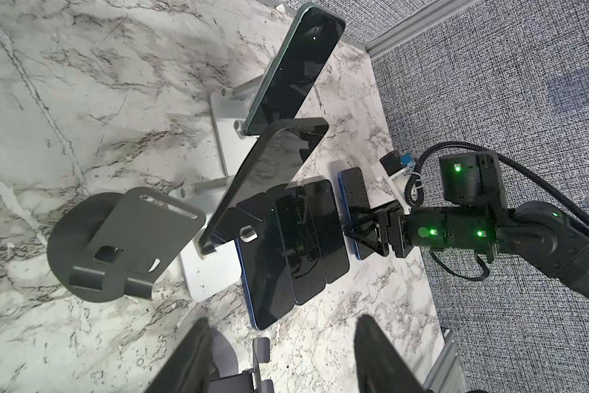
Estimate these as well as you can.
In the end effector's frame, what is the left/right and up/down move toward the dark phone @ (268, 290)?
14 mm to the left / 206 mm down
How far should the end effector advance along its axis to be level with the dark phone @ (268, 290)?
200 mm
